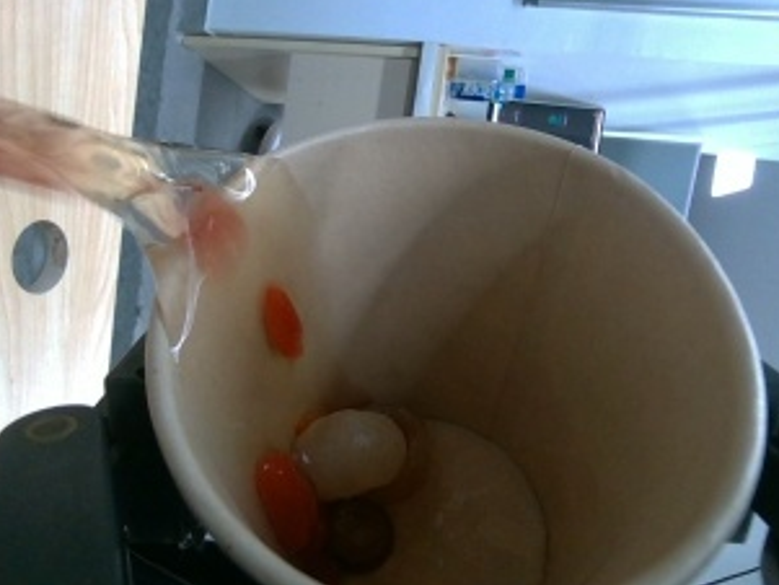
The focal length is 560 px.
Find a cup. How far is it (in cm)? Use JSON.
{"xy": [513, 296], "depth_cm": 12.2}
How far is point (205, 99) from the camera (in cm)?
169.8
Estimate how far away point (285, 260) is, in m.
0.100
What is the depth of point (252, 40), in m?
1.503
